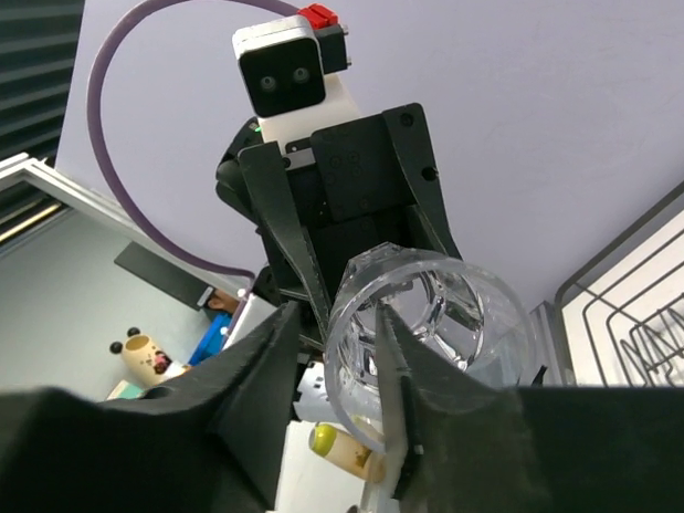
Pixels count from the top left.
(1) Do you think the point at (217,14) or the point at (325,124) is closer to the camera? Tell me briefly.
Solution: The point at (325,124) sits closer.
(2) Hey, which is nearer the camera, the point at (546,354) or the point at (572,23)? Tell me briefly.
Solution: The point at (572,23) sits closer.
(3) distance from camera to the point at (399,32)? Answer in metres. Round it. Tell me briefly.
Solution: Estimated at 0.56 m.
(4) Need the camera-distance difference: the point at (157,75) minus the point at (264,312). Answer in metres. Round it. Tell me briefly.
Solution: About 0.27 m further away.
(5) How far is the point at (572,23) from the point at (325,124)? Answer in metres. Round it. Tell me briefly.
Solution: I'd say 0.44 m.
(6) What's the straight distance from the point at (157,75) over to the point at (399,32)? Answer in metres. Round it. Tell me briefly.
Solution: 0.38 m or so.
